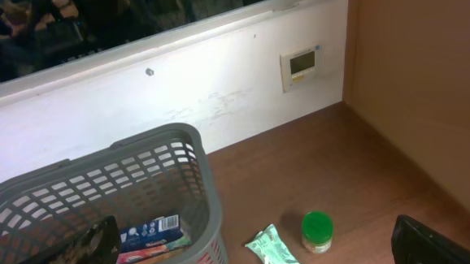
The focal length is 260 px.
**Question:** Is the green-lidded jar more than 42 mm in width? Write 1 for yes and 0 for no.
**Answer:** 1

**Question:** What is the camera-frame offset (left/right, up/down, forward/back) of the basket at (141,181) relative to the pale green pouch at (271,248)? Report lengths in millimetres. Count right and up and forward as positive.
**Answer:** [-303, 146, 22]

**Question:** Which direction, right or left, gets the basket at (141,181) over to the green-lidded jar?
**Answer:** right

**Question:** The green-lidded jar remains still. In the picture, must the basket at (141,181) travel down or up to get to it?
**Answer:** down

